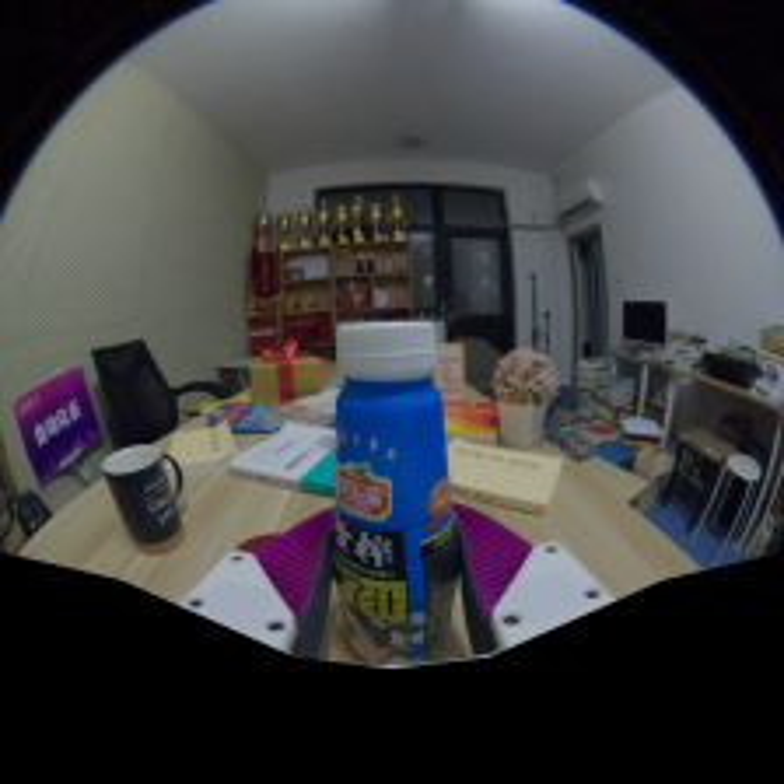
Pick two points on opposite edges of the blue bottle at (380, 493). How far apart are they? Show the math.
Real size ≈ 3.9 cm
Edge pixels: (337, 493), (449, 493)
Size in the image = 449 - 337 = 112 px
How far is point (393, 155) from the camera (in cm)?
280.1
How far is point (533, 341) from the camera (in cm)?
349.8
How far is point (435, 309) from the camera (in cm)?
343.3
